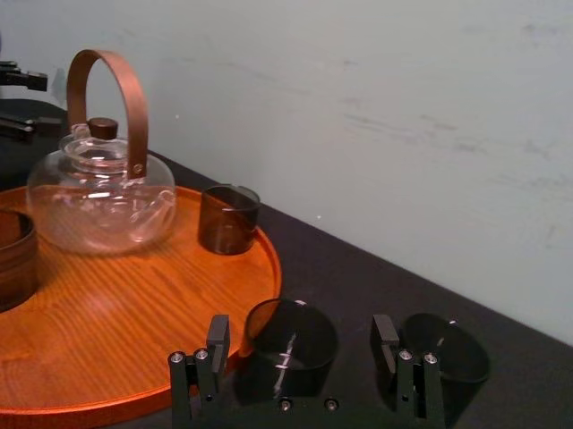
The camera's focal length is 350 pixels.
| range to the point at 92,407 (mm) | 206 |
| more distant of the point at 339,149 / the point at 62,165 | point at 339,149 |
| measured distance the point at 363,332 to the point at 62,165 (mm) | 330 |
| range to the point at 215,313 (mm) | 316 |
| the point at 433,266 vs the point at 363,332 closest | point at 363,332 |
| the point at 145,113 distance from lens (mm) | 312 |
